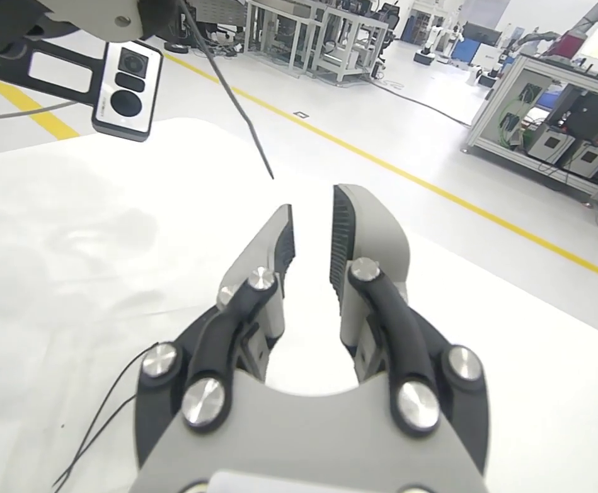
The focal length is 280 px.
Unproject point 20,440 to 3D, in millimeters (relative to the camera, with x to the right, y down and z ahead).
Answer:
(-163, 111, 193)

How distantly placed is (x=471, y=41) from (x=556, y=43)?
132.22 inches

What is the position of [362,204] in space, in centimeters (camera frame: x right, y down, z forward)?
(2.4, -1.6, 10.2)

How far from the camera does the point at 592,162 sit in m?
2.26

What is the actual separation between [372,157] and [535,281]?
4.361 feet

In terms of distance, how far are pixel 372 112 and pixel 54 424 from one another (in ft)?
10.97

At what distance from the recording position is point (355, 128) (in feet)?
8.21

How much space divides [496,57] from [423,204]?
15.998 ft

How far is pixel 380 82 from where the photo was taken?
3926 mm

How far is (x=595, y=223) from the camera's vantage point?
7.067ft

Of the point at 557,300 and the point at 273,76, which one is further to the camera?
the point at 273,76

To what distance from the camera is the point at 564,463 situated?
9.84 inches

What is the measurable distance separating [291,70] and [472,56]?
12.926 feet

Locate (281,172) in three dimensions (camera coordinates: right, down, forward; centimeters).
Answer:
(-2.8, -13.3, 47.8)

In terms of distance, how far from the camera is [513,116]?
2.37 m

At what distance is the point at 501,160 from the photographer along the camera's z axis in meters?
2.72

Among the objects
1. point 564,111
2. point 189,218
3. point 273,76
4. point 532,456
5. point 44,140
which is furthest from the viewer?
point 273,76

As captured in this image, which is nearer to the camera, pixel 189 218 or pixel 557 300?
pixel 189 218

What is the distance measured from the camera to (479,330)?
32.6cm

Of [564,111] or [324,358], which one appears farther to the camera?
[564,111]

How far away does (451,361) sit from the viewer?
0.225 feet

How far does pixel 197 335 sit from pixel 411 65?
6324mm

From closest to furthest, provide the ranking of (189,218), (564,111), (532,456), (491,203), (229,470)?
(229,470)
(532,456)
(189,218)
(491,203)
(564,111)
